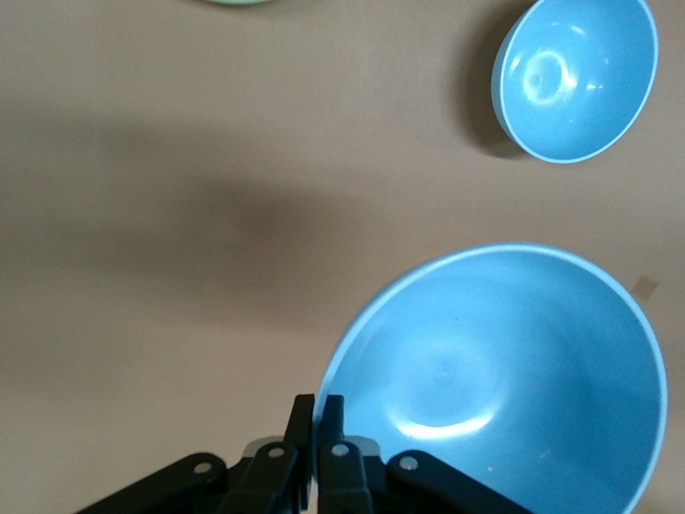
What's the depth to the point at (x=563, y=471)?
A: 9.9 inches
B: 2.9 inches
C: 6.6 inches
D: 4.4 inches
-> C: 6.6 inches
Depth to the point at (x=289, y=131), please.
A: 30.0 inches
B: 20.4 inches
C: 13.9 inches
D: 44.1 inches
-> C: 13.9 inches
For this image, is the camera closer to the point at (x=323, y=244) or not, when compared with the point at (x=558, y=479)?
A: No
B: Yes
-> A: No
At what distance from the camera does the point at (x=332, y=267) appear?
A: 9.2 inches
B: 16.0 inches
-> B: 16.0 inches
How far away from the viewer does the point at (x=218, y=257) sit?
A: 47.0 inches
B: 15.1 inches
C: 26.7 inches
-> B: 15.1 inches
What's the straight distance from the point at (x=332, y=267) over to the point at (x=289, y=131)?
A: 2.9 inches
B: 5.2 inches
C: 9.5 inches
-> B: 5.2 inches
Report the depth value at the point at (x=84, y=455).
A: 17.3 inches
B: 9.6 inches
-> A: 17.3 inches
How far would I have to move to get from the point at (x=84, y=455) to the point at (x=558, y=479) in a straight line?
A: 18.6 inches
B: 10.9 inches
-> A: 18.6 inches
